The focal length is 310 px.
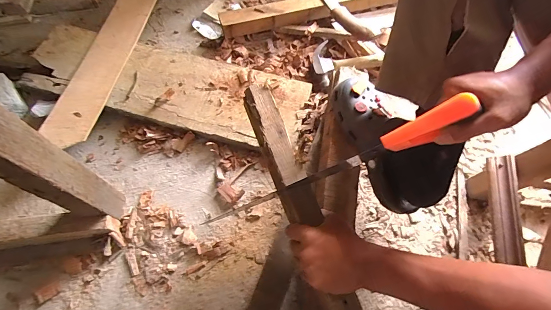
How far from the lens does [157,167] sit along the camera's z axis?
65.0 centimetres

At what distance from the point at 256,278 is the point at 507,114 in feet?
1.47

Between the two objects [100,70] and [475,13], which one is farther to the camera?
[100,70]

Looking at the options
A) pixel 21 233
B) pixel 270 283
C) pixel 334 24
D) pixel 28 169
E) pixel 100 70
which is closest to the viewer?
pixel 28 169

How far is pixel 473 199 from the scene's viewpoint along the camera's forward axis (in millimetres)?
603

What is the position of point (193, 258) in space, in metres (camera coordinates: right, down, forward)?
(-0.150, 0.190, 0.561)

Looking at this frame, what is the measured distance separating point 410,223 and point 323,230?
10.52 inches

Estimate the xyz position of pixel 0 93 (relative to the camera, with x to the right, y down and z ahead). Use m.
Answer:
(-0.601, -0.135, 0.672)

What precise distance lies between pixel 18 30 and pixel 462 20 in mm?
1056

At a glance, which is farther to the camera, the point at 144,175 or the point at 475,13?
the point at 144,175

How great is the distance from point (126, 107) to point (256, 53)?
0.34 meters

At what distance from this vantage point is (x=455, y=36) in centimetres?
39.5

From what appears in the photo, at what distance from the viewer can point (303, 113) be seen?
2.177 feet

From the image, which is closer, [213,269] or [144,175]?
[213,269]

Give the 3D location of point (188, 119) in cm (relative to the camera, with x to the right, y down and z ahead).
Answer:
(-18.8, -7.6, 66.3)

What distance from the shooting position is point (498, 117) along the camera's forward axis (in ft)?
1.06

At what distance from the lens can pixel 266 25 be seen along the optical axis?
30.77 inches

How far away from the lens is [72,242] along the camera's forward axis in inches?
22.58

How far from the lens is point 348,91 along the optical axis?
534 mm

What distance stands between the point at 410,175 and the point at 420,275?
19.9 cm

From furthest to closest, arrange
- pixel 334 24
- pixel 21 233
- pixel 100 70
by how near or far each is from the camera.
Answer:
pixel 334 24
pixel 100 70
pixel 21 233

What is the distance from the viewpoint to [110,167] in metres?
0.65

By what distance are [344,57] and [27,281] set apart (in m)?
0.81
